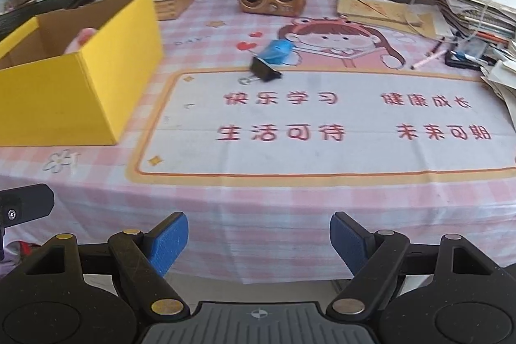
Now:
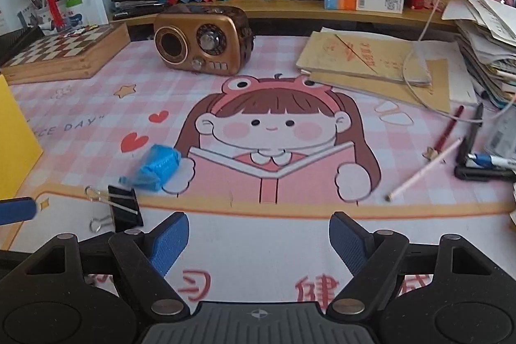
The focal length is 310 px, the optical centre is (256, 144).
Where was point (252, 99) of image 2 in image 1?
[315, 28]
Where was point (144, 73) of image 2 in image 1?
[225, 15]
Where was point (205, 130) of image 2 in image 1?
[294, 40]
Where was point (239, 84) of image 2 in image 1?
[303, 21]
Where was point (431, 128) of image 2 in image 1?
[427, 45]
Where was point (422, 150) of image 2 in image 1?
[424, 53]
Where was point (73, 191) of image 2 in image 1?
[213, 69]
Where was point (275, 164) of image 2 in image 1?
[346, 53]
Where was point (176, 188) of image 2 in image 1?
[293, 63]
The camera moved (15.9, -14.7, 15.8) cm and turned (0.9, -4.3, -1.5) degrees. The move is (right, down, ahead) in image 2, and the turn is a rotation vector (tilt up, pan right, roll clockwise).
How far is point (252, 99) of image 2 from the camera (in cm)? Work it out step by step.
Match in image 1: (315, 28)
Lens distortion: too large to triangulate
Depth ≈ 36.4 cm
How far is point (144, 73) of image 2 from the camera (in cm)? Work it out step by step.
Match in image 1: (225, 15)
Lens distortion: too large to triangulate
Depth ≈ 44.1 cm
